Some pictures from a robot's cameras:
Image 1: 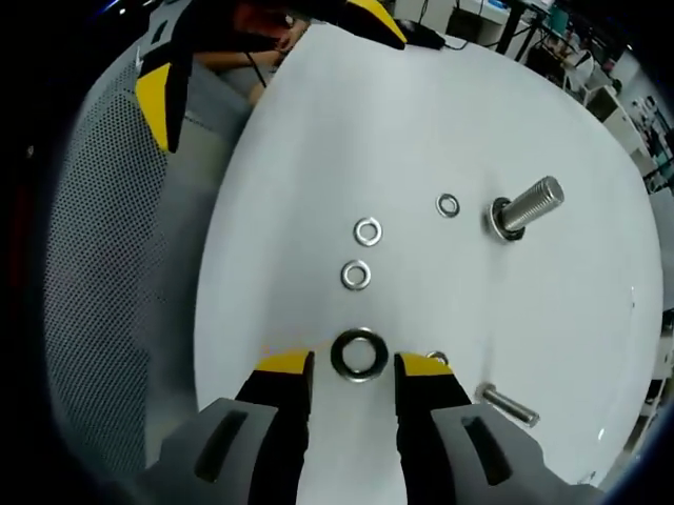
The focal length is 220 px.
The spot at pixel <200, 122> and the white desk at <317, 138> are 12 cm apart.
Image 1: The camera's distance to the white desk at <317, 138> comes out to 17 cm.
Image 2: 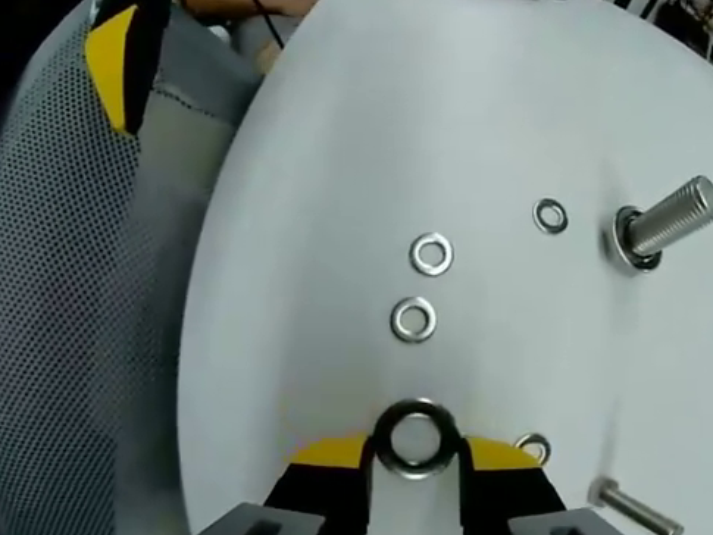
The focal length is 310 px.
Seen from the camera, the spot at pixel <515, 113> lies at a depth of 15 cm.
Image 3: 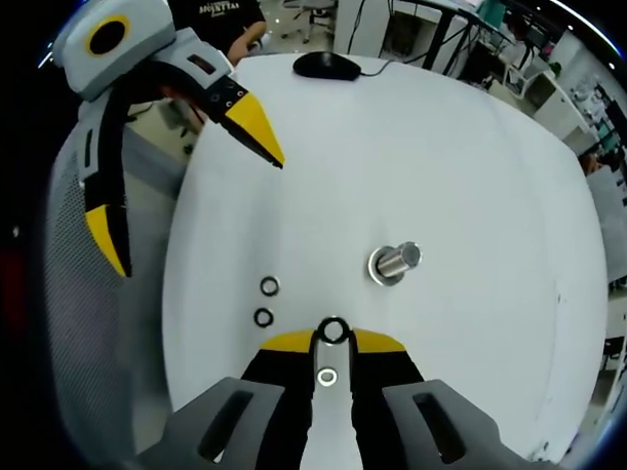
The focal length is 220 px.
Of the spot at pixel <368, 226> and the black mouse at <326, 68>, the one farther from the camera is the black mouse at <326, 68>.
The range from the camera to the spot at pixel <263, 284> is 19 cm.
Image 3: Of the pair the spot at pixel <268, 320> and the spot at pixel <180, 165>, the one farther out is the spot at pixel <180, 165>.
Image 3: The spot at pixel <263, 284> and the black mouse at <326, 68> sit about 32 cm from each other.
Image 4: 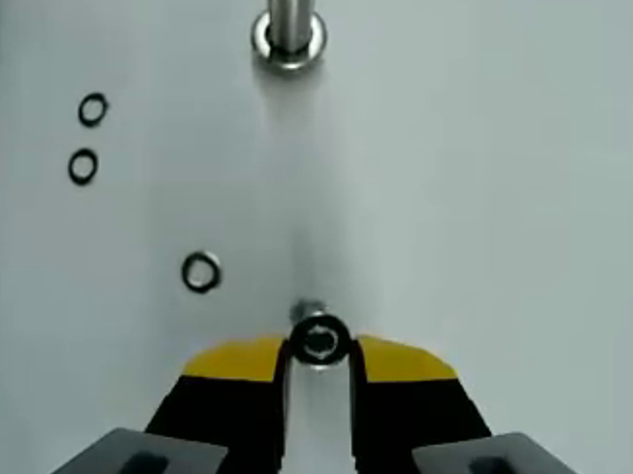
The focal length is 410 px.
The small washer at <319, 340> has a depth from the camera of 13 cm.
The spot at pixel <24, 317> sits 17 cm from the camera.
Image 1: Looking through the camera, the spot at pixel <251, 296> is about 14 cm away.
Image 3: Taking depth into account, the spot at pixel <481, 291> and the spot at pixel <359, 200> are 18 cm apart.
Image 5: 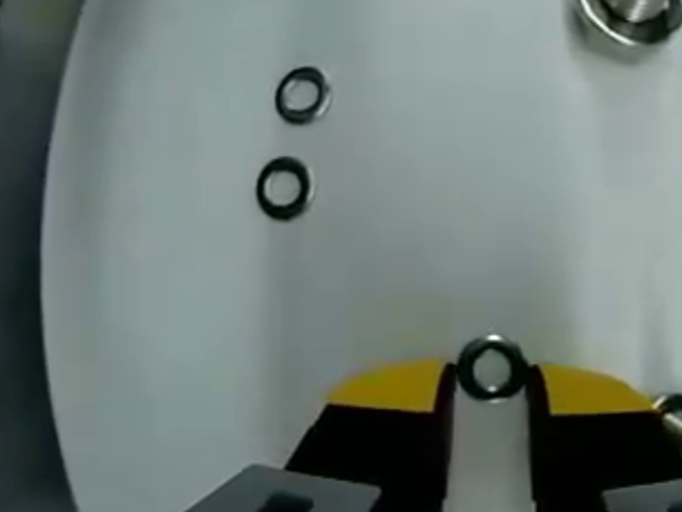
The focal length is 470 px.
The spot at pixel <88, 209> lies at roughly 17 cm from the camera.
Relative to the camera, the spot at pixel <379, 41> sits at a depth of 14 cm.
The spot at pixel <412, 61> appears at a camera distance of 14 cm.
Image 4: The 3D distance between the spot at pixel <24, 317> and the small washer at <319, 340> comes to 16 cm.
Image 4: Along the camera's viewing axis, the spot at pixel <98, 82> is 18 cm out.
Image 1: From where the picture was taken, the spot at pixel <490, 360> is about 12 cm away.
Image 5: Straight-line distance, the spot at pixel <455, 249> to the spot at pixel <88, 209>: 14 cm.
